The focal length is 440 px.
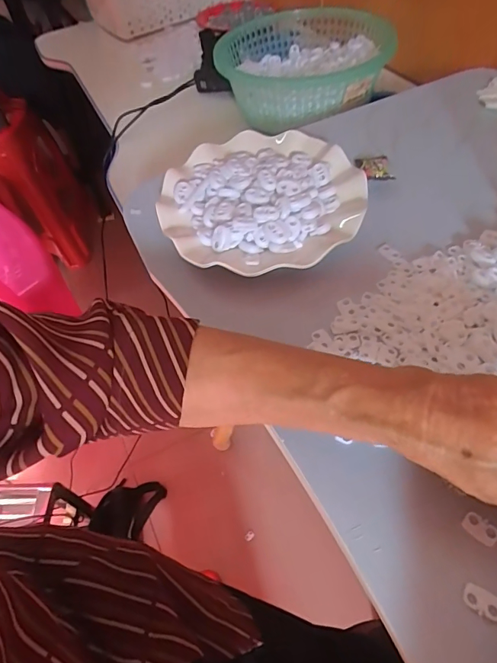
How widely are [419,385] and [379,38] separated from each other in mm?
524

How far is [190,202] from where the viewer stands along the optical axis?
39.3 centimetres

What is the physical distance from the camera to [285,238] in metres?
0.35

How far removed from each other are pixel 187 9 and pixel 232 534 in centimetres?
106.8

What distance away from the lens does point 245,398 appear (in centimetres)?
24.2

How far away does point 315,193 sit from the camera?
383 millimetres

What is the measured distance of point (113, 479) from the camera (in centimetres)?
100.3

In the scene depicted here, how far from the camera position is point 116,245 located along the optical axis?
67.75 inches

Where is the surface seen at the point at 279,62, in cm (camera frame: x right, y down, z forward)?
(4.6, -39.9, 65.0)

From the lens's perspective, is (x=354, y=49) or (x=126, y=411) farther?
(x=354, y=49)

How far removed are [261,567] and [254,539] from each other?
53mm

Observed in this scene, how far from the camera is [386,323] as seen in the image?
0.32m

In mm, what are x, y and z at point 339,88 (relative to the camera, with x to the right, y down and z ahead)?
(108, -289, 521)

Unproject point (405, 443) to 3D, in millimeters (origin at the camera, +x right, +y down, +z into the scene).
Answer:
(75, 53, 208)

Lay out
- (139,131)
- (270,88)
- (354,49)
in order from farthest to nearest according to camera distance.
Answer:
1. (139,131)
2. (354,49)
3. (270,88)

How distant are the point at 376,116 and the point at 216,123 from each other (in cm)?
29.6

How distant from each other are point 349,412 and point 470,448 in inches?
2.20

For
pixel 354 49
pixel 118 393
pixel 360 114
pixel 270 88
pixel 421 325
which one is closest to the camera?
pixel 118 393

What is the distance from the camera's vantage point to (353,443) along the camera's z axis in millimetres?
276

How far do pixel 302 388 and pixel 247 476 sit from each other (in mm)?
802

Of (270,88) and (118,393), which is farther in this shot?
(270,88)

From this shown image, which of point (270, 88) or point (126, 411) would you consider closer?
point (126, 411)

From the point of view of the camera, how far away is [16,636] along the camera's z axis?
0.25 m
